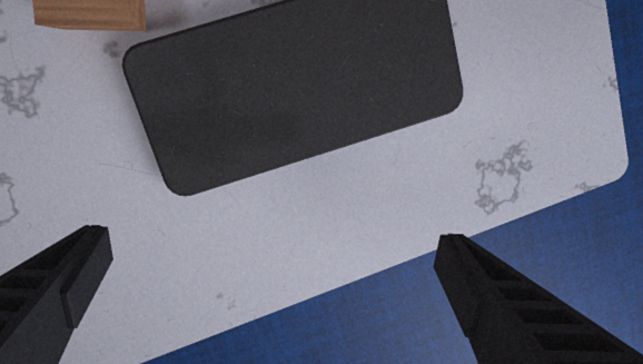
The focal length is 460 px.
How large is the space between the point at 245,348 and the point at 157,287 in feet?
0.209

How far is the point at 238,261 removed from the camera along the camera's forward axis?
248mm

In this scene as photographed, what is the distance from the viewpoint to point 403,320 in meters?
0.283

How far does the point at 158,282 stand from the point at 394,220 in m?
0.133

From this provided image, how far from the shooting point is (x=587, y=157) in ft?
0.910

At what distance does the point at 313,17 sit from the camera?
214mm

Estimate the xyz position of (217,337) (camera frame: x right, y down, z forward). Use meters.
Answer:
(-0.060, 0.088, 0.260)

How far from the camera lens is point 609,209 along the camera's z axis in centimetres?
29.4

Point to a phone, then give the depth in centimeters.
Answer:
(296, 77), 22.0 centimeters

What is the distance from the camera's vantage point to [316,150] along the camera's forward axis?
0.232m

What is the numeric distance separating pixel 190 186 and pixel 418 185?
0.404 feet

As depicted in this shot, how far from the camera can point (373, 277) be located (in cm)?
27.1

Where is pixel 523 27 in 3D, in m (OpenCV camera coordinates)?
(0.105, -0.081, 0.247)

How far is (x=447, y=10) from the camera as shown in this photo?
0.228 metres
